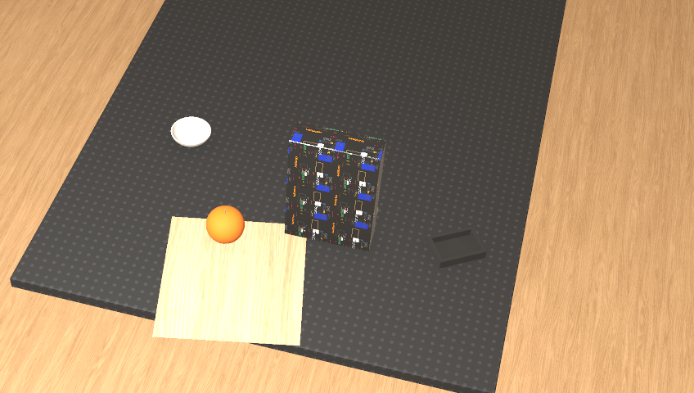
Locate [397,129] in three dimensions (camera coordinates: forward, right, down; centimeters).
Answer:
(274.2, 11.5, -15.3)

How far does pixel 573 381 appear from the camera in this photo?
10.326 feet

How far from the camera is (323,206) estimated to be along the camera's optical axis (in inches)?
95.25

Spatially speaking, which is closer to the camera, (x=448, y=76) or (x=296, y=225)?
(x=296, y=225)

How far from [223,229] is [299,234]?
0.168 meters

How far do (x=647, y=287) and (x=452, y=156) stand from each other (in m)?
0.981

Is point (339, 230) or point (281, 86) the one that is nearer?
point (339, 230)

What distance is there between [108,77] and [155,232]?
4.754 ft

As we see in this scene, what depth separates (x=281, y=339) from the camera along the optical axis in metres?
2.325

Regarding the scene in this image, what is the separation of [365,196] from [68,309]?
117.2 centimetres

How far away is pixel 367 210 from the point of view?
239.9cm

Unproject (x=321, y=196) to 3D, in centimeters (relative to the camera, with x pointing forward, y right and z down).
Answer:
(239.8, -5.2, -0.1)

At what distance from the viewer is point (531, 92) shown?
2859mm

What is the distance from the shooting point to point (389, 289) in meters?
2.427

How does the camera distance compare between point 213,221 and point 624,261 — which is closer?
point 213,221

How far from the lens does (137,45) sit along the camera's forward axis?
3.925 metres

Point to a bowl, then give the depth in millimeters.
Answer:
[191, 131], 2687 millimeters

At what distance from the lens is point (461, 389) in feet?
7.518
